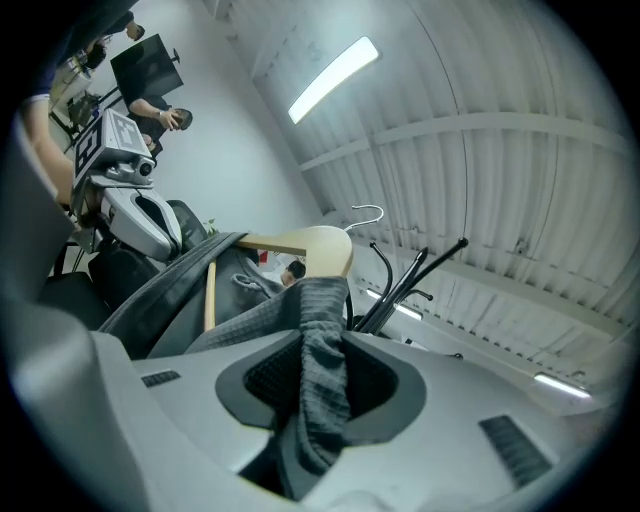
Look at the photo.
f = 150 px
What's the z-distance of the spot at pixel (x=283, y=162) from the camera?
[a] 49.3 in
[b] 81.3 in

[b] 81.3 in

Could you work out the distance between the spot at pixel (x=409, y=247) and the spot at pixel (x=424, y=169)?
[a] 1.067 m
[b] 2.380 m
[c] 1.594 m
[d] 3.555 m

[a] 1.067 m

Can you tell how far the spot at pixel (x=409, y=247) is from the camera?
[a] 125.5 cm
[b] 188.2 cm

[b] 188.2 cm

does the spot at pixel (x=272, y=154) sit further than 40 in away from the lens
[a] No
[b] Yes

[b] Yes

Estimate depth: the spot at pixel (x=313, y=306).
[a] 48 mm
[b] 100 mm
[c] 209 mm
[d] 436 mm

[b] 100 mm

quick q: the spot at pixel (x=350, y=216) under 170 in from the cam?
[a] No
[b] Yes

[b] Yes

